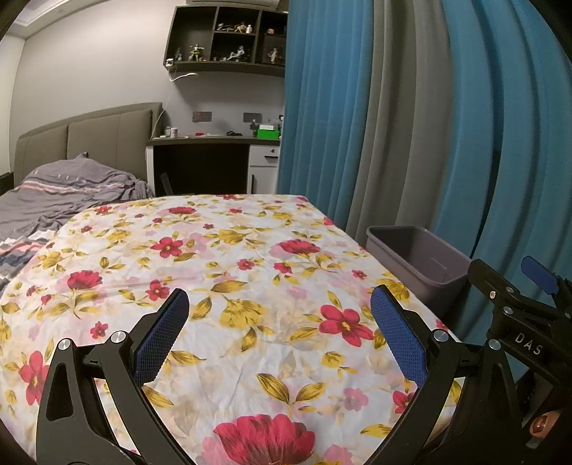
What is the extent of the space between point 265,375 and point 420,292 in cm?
29.2

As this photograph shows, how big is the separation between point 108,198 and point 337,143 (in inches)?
47.41

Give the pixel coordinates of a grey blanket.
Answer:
[61, 192]

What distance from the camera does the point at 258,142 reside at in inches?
55.81

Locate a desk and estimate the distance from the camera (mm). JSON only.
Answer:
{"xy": [208, 155], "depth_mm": 1526}

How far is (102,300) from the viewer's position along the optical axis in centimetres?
23.6

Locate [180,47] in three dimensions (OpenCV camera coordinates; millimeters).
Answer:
(-861, -1527, 1222)

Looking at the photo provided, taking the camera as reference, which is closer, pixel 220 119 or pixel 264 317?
pixel 264 317

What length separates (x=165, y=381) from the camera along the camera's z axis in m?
0.17

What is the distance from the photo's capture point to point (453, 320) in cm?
40.7

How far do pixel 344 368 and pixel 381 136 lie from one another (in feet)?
1.94

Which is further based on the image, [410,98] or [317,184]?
[317,184]

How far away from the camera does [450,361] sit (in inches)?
1.98

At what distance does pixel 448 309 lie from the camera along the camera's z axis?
42.1 centimetres

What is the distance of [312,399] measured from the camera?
17.7 centimetres

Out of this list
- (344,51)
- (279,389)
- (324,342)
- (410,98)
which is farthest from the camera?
(344,51)

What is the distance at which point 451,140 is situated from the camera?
1.426ft

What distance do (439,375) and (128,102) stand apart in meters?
2.25

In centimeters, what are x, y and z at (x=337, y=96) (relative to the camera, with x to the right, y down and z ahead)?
(21.0, -53.7, 75.8)

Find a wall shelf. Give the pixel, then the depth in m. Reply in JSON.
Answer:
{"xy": [227, 41], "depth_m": 1.273}
